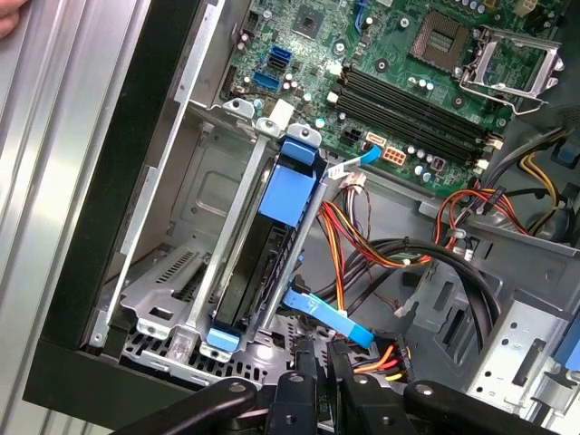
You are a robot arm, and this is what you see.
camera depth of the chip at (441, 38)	30.8 cm
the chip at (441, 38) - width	4.1 cm
